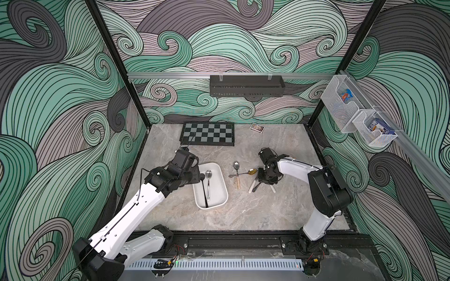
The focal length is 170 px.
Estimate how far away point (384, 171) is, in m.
0.71
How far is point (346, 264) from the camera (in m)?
0.71
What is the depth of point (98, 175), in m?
0.78
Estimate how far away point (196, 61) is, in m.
0.94
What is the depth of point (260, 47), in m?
0.87
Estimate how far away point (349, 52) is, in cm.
86.5
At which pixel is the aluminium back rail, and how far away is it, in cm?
(231, 74), 95.4 cm
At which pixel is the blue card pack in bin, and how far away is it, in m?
(375, 123), 0.686 m
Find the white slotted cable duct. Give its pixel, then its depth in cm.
(171, 264), 71.8 cm
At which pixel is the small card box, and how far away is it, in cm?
(259, 128), 119.9 cm
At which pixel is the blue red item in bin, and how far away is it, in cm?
(346, 96), 85.1 cm
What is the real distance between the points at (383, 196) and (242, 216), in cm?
60.6
